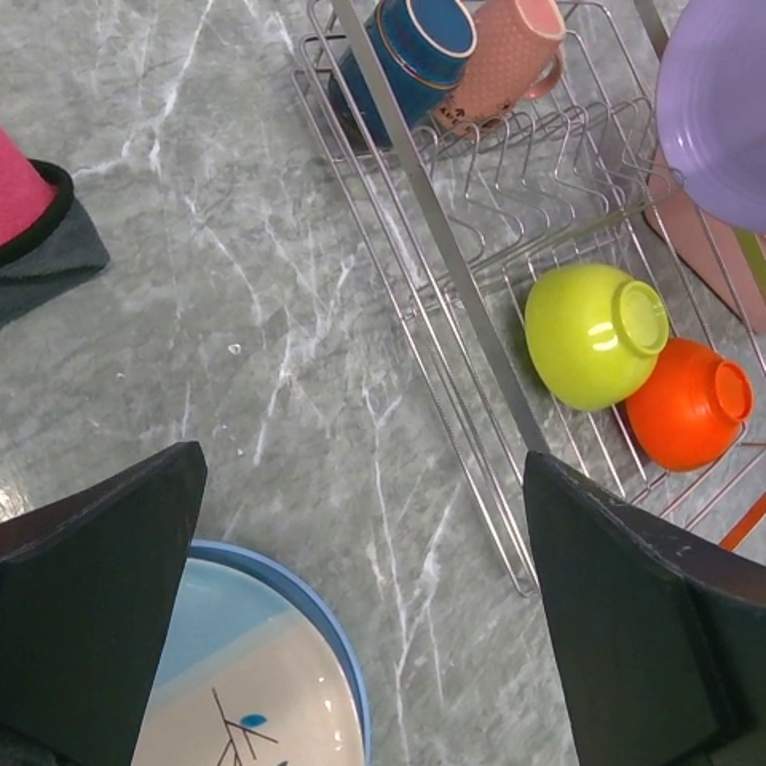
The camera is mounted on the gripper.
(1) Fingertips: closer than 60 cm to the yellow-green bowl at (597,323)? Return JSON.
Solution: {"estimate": true}
